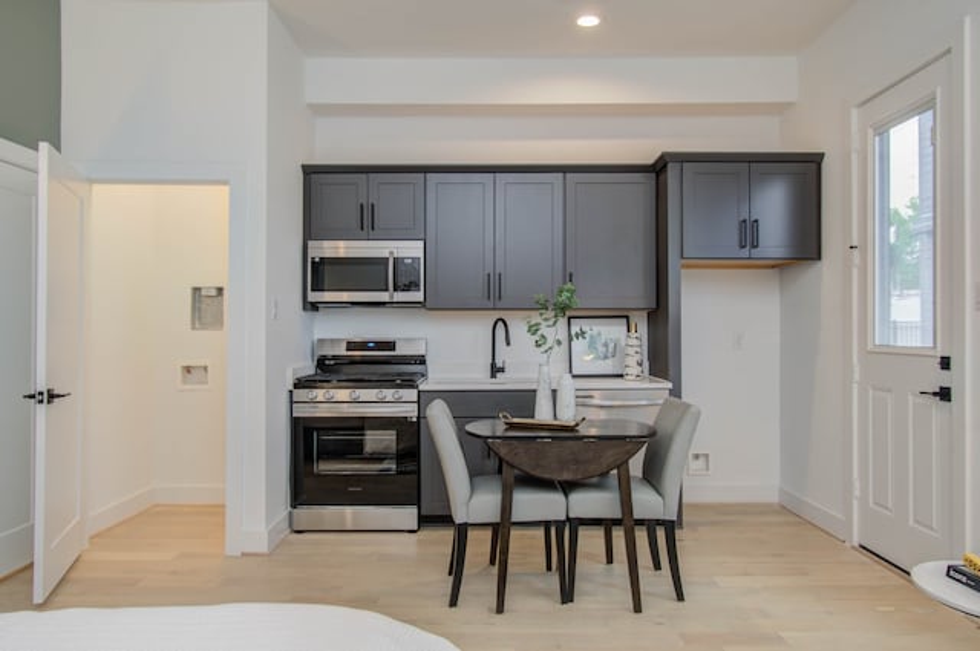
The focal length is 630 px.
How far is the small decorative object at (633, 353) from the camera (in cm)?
423.4
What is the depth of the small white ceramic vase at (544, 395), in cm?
309.6
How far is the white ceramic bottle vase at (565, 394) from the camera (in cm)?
304.7
